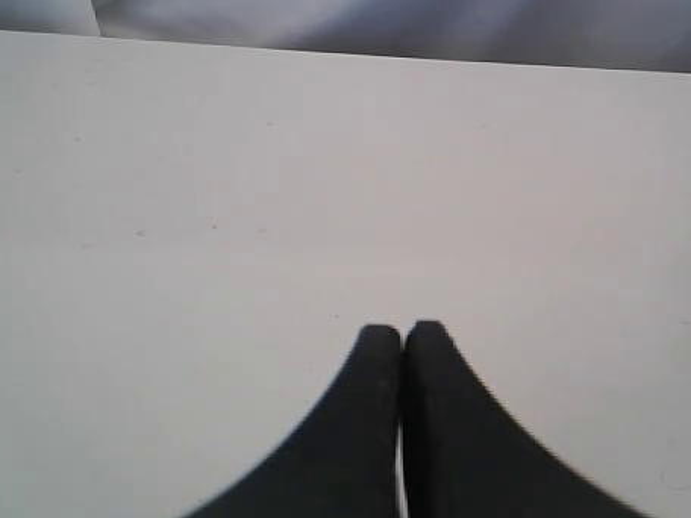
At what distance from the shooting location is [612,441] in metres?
0.332

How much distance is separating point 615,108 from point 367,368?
1.850 ft

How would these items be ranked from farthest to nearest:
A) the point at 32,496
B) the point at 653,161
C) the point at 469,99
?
the point at 469,99 → the point at 653,161 → the point at 32,496

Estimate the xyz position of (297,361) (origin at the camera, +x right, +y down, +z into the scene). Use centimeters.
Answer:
(-2.3, 5.0, 37.1)

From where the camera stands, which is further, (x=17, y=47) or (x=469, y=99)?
(x=17, y=47)

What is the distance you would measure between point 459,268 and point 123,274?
18.8 centimetres

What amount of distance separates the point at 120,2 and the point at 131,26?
29 millimetres

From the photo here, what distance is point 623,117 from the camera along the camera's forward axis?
0.587 metres

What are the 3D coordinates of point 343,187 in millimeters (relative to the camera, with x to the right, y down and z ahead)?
(-2, -48, 497)

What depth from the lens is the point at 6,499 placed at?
0.314 metres

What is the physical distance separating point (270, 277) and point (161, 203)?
0.105m

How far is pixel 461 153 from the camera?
536mm

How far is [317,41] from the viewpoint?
0.842 meters

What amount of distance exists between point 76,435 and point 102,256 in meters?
0.127

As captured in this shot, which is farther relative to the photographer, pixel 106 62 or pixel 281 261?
pixel 106 62

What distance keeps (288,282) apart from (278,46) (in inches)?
19.97

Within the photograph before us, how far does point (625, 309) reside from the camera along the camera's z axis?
0.402 metres

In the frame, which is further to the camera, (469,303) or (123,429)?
(469,303)

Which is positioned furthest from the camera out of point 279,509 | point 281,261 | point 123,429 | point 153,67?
point 153,67

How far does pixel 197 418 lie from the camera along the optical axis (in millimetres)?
344

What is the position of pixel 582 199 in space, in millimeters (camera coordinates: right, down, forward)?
(159, -40, 489)

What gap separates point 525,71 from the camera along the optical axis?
656 millimetres

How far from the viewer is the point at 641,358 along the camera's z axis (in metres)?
0.373
